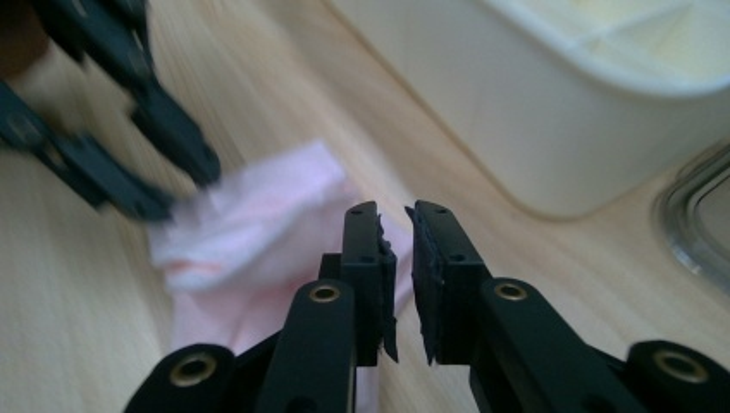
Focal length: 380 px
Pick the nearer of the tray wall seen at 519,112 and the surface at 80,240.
the tray wall seen at 519,112

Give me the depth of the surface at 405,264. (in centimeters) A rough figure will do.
15 centimeters

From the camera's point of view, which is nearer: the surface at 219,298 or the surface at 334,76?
the surface at 219,298

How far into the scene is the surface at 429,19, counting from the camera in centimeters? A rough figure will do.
16 centimeters

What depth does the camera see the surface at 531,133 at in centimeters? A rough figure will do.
14 centimeters

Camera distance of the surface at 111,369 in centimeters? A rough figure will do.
13 centimeters

